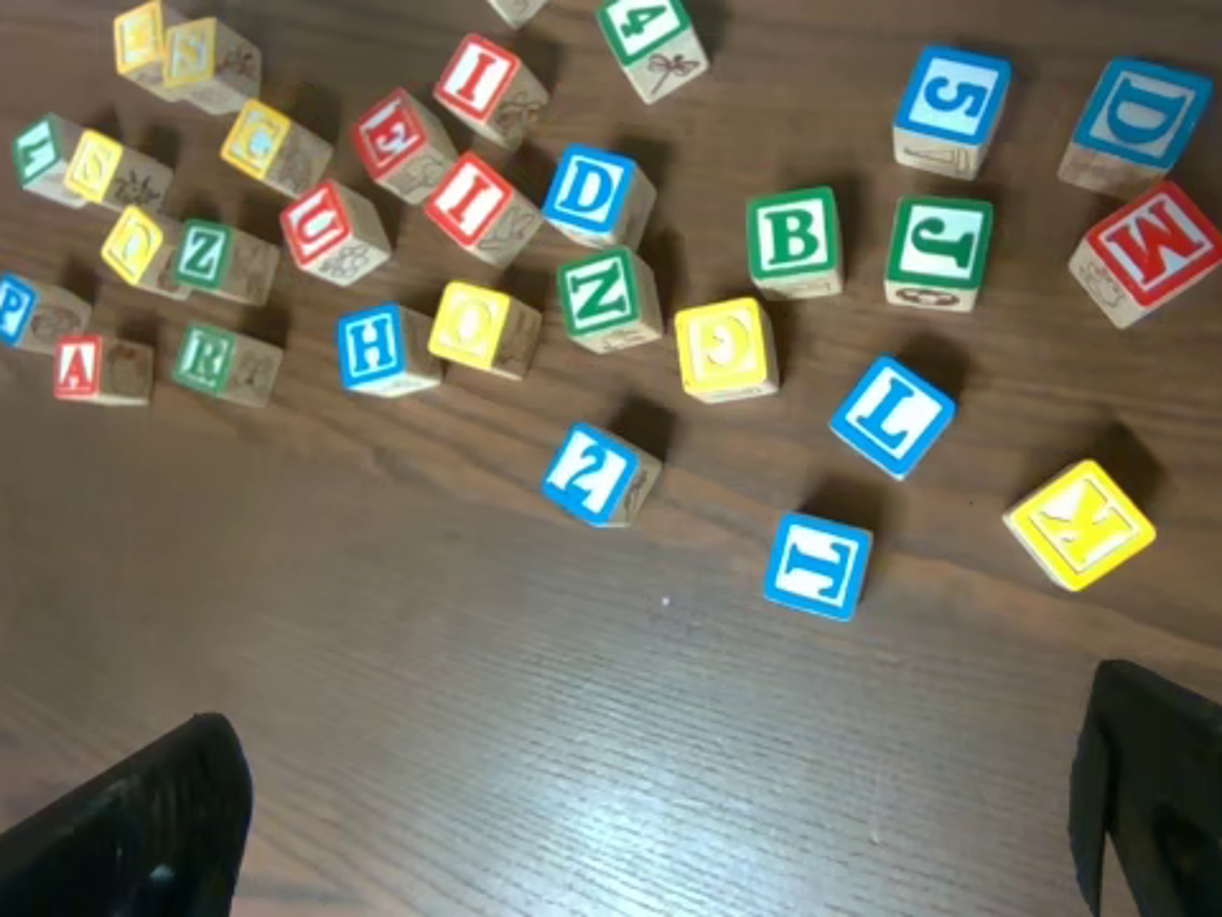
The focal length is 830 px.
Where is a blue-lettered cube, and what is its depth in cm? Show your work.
Position in the image: (894, 411)
Endpoints: (856, 389), (930, 444)
Span in pixels = sqrt((930 - 856)**2 + (444 - 389)**2) = 92 px
Real span ~ 2.9 cm
Depth = focal length * real span / span in pixels = 830 * 2.9 / 92 = 26.2 cm
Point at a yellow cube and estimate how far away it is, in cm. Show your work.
Position in the image: (726, 332)
Endpoints: (719, 305), (734, 398)
Span in pixels = sqrt((734 - 719)**2 + (398 - 305)**2) = 94 px
Real span ~ 3.3 cm
Depth = focal length * real span / span in pixels = 830 * 3.3 / 94 = 29.1 cm
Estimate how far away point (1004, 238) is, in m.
0.29
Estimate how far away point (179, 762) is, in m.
0.08
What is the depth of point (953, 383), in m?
0.29
